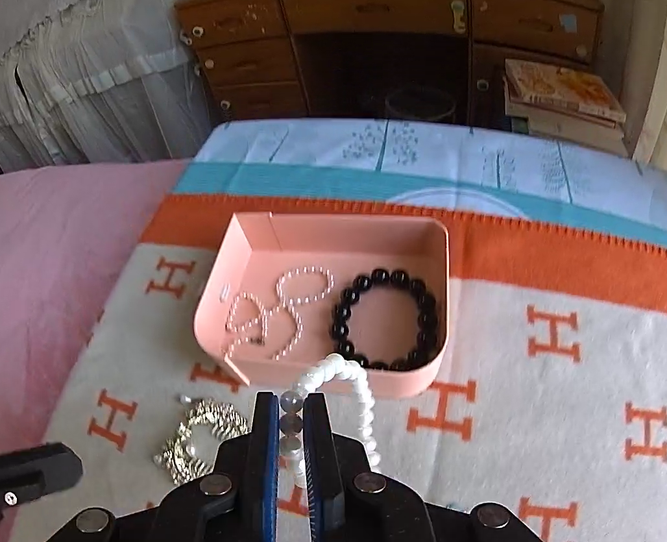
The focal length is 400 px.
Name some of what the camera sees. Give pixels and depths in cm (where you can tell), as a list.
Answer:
- blanket [592,447]: 22.2 cm
- white bead bracelet [351,389]
- pink box [405,382]: 24.2 cm

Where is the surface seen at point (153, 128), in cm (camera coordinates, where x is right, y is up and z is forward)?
(-64.2, 54.2, 129.1)

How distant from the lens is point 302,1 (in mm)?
906

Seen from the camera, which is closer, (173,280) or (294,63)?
(173,280)

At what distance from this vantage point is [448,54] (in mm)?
1003

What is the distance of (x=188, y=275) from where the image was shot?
0.37 meters

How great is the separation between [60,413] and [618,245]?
0.56 meters

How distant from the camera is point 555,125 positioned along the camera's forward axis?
698 mm

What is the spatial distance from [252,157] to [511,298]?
0.34 metres

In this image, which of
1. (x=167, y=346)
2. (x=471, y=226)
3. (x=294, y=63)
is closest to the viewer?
(x=167, y=346)

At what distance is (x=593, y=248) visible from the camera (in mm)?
320

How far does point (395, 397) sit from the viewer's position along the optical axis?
269 mm

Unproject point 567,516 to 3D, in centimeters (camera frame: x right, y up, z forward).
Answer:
(16.6, -15.8, 19.8)

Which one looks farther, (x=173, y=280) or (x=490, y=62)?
(x=490, y=62)

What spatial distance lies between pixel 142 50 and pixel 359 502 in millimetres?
1385

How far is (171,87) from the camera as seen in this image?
1.19 meters

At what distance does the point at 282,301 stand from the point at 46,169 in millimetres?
958

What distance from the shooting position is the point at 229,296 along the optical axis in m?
0.33
